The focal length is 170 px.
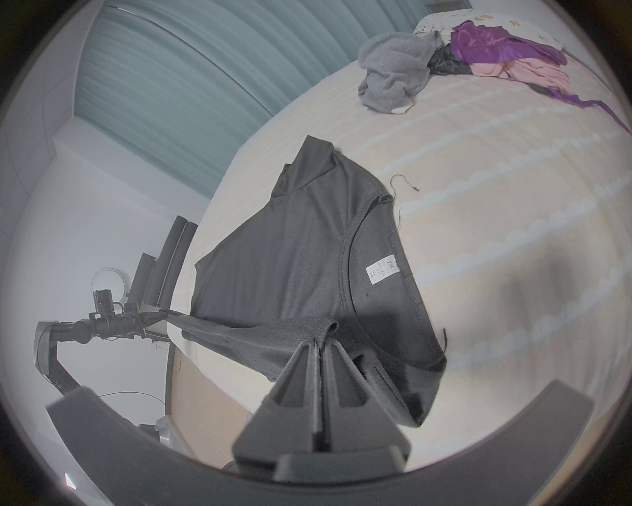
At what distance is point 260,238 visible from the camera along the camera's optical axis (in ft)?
1.083

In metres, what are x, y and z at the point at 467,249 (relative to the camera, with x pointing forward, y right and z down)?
(0.121, 0.136, -0.003)

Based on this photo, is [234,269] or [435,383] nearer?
[435,383]

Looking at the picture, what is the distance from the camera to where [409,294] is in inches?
5.51

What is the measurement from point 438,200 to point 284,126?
740 mm

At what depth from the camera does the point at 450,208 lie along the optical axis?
5.59 inches

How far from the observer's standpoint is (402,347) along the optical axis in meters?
0.122

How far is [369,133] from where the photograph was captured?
0.849 ft

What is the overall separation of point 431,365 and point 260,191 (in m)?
0.493

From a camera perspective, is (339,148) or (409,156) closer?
(409,156)

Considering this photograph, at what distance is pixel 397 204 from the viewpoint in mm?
181

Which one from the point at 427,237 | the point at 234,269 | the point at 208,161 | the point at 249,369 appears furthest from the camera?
the point at 208,161

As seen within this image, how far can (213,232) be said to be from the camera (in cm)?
60.5

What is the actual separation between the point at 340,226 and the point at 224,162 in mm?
2171

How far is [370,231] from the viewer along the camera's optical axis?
18.8 cm

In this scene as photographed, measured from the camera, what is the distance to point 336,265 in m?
0.199

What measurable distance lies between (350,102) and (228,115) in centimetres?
153.3

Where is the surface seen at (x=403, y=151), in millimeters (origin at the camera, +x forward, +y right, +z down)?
(201, 123, -142)

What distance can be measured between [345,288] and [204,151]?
229.4 cm

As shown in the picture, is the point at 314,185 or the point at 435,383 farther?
the point at 314,185

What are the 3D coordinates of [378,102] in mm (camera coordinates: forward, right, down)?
(242, 116, -280)

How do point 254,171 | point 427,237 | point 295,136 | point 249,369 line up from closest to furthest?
point 427,237, point 249,369, point 295,136, point 254,171

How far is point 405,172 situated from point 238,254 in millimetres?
354
